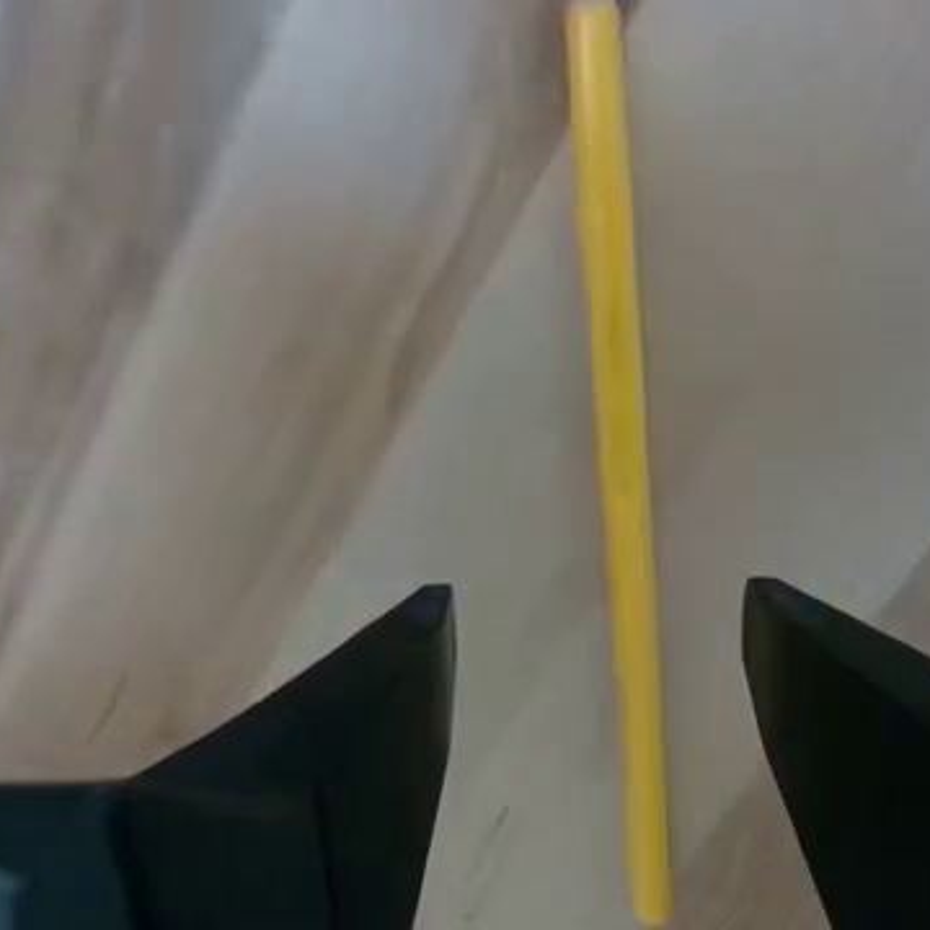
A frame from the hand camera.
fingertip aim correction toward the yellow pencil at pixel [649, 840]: 1.5 cm right and 6.7 cm down
